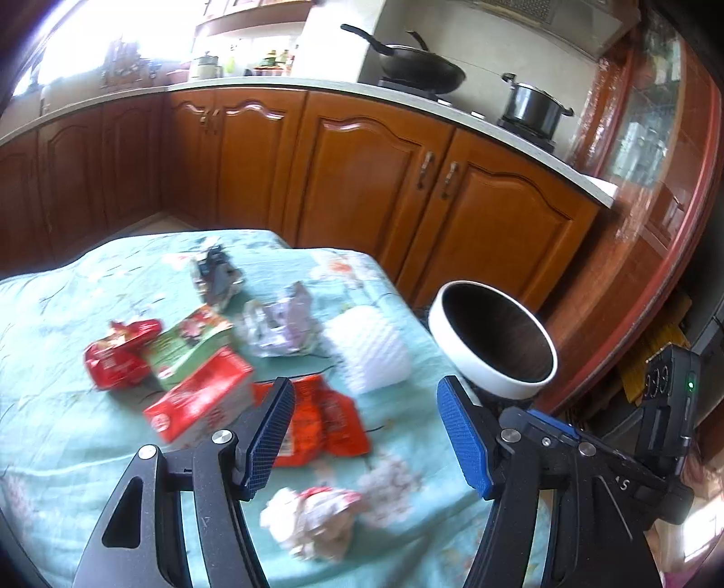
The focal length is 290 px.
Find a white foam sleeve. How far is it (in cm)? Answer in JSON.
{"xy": [366, 353], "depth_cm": 22.4}
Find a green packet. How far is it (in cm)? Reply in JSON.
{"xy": [191, 339], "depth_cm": 19.1}
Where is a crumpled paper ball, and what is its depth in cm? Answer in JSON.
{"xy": [311, 516], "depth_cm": 11.5}
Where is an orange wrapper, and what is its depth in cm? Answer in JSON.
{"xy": [329, 421], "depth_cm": 20.8}
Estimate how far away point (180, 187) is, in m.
1.03
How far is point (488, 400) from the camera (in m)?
0.29
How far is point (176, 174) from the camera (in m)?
1.00
